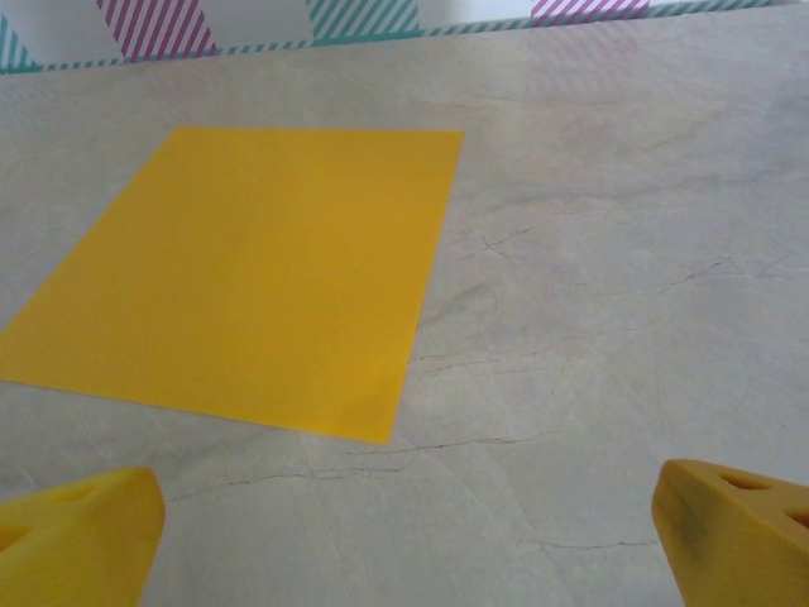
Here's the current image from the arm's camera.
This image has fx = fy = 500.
How close are the fingertips to the yellow sheet at pixel <248, 283>, distance-wise? Report lengths in inches.
=> 6.2
